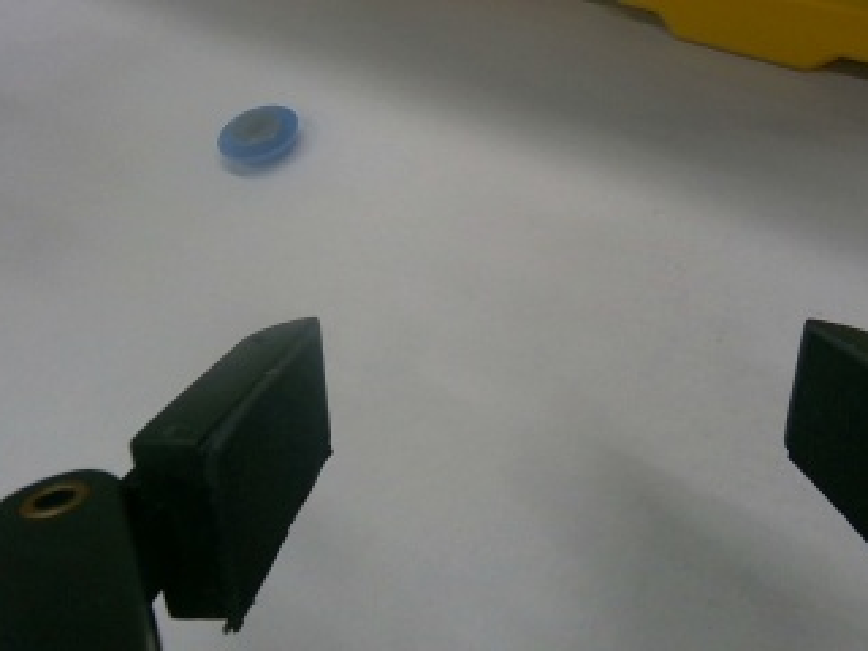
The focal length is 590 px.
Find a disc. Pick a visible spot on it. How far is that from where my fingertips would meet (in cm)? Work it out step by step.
Where the fingertips would meet: pixel (547, 359), depth ~ 11.2 cm
Disc: pixel (259, 136), depth ~ 21.0 cm
Forward = object depth - fingertip depth = 21.0 - 11.2 = 9.8 cm
Right of the fingertips ~ -9.5 cm
Down from the fingertips ~ -7.4 cm
Total distance = sqrt(forward**2 + right**2 + down**2) = sqrt(9.8**2 + (-9.5)**2 + (-7.4)**2) = 15.5 cm
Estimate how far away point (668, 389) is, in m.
0.149
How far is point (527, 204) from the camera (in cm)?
18.8
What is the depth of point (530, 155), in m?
0.199
